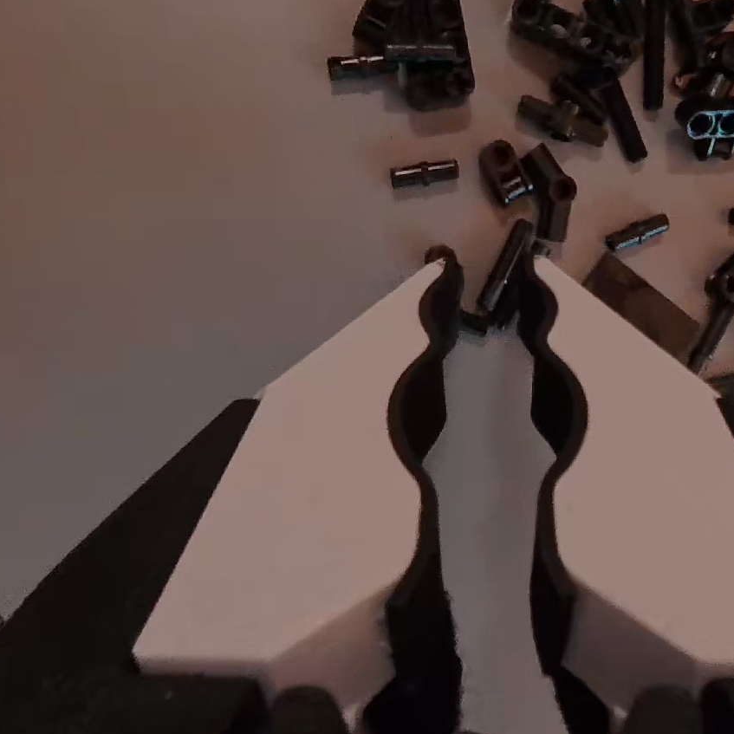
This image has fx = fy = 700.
measured depth of pixel (91,186): 168 millimetres
pixel (507,367) ↔ pixel (91,186) distance: 105 millimetres
pixel (136,378) range from camera: 174 millimetres
pixel (13,357) depth from viewpoint: 173 millimetres
pixel (503,116) → pixel (364,215) length: 42 millimetres
